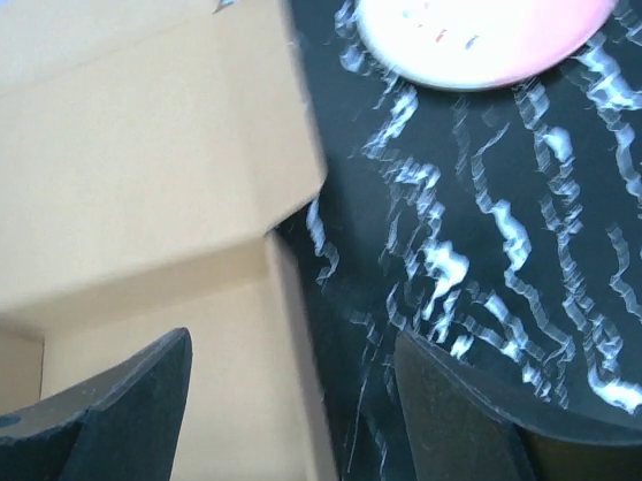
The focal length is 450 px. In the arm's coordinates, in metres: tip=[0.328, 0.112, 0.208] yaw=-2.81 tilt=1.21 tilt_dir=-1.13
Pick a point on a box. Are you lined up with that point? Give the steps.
Box: at (120, 149)
Where the gripper would land, going straight down: (371, 389)
Error right in the picture ≈ -0.173 m
Error up in the picture ≈ 0.182 m
Picture right, in the arm's axes = (cos(yaw), sin(yaw)) = (cos(-2.81), sin(-2.81)) = (-0.946, -0.326)
Picture up, in the arm's axes = (-sin(yaw), cos(yaw)) = (0.326, -0.946)
Move = error right × picture right + error up × picture up = -0.173 × (-0.946, -0.326) + 0.182 × (0.326, -0.946) = (0.223, -0.116) m
New position = tip + move = (0.328, 0.112) + (0.223, -0.116) = (0.551, -0.004) m
Length of the move = √(0.223² + (-0.116)²) = 0.251 m
Lined up (within 0.02 m)? 0.251 ≥ 0.02, so no
